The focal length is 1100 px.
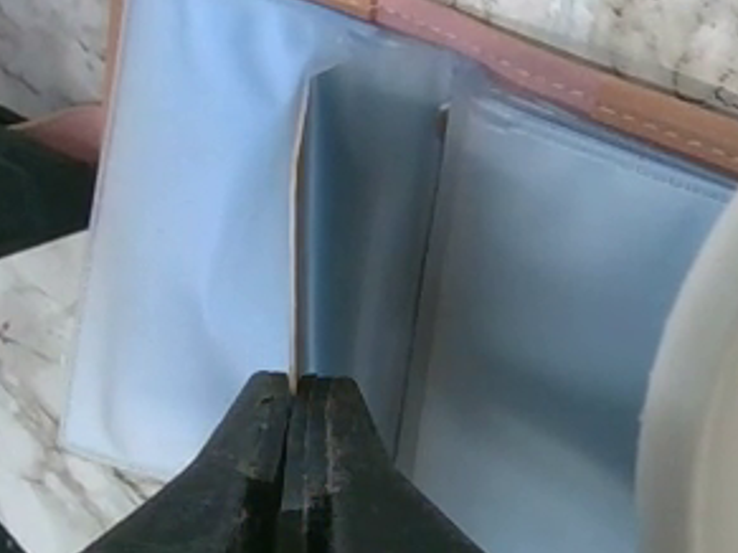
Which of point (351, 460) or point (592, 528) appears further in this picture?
point (592, 528)

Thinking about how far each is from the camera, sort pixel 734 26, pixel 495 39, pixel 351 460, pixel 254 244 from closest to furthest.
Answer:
pixel 351 460 < pixel 734 26 < pixel 495 39 < pixel 254 244

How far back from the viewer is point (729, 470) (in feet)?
0.460

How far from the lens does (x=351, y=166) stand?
16.7 centimetres

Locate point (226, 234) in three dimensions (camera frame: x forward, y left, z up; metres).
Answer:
(0.195, 0.025, 0.007)

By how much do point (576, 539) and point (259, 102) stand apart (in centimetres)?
8.5

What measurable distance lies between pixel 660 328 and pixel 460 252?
0.109 feet

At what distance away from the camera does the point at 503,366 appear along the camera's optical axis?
164 millimetres

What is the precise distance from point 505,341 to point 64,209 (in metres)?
0.107

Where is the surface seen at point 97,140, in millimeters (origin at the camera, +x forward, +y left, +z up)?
(227, 56, 28)

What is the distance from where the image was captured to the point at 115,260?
0.699 feet

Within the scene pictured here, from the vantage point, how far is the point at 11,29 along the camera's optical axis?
247 mm

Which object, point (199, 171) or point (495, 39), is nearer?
point (495, 39)

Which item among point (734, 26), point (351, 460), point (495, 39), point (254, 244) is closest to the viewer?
point (351, 460)

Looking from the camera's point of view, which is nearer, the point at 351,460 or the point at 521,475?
the point at 351,460

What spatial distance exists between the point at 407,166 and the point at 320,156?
0.014 metres

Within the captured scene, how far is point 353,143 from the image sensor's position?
166 millimetres

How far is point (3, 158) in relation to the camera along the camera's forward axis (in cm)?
21.5

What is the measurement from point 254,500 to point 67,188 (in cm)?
14.3

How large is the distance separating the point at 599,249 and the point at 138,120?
0.093 m

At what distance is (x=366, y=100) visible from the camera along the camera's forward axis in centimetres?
16.6

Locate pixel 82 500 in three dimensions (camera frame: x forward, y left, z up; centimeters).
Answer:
(29.6, 7.7, -6.0)

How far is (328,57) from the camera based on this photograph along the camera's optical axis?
0.172 meters
